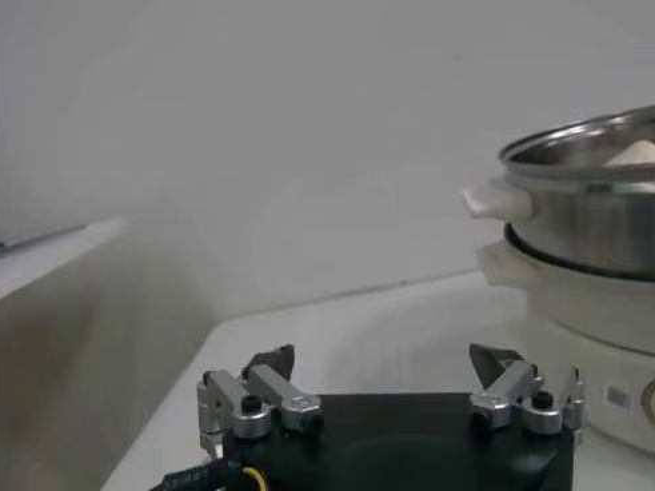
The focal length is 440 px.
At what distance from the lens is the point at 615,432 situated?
0.987 feet

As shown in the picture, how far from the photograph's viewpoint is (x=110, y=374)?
0.795 metres

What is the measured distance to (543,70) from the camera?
595mm

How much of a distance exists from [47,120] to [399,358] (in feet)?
1.983

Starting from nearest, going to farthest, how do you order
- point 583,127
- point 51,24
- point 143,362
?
point 583,127 → point 51,24 → point 143,362

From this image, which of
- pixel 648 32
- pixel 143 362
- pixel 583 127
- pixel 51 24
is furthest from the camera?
pixel 143 362

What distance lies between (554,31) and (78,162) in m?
0.713

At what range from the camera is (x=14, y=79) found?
2.142 ft

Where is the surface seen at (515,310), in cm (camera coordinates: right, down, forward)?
(24.1, 8.3, 54.2)

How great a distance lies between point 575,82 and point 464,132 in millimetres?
169

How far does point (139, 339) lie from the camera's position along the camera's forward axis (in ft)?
2.530

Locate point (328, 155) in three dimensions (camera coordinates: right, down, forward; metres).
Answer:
(0.003, -0.134, 0.655)

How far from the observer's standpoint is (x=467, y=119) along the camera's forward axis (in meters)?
0.624

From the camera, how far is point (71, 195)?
2.293 ft

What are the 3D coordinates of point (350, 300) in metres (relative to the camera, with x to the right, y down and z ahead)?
(0.038, 0.088, 0.699)

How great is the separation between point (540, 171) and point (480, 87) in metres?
0.370

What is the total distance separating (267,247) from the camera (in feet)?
2.317

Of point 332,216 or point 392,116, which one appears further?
point 332,216

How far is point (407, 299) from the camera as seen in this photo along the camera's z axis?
655 mm

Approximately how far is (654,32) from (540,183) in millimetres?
476

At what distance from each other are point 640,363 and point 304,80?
528 mm

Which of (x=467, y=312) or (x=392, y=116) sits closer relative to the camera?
(x=467, y=312)

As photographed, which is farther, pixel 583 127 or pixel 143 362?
pixel 143 362
